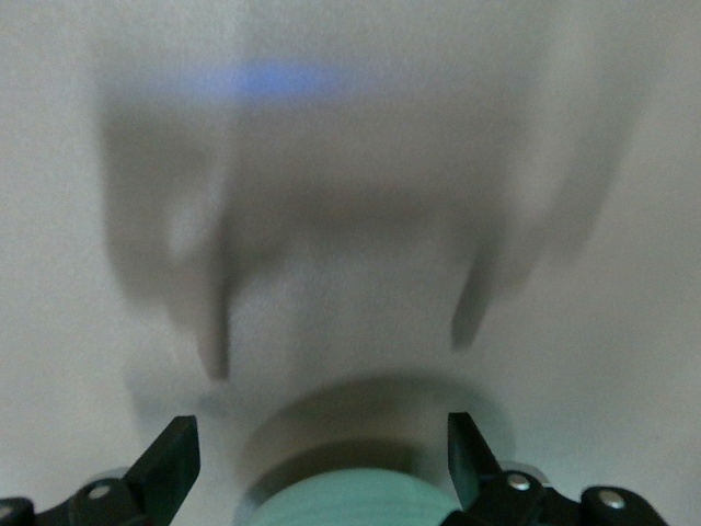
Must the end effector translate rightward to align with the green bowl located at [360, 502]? yes
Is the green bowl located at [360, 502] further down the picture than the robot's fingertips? yes
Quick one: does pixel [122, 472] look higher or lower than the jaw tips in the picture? lower
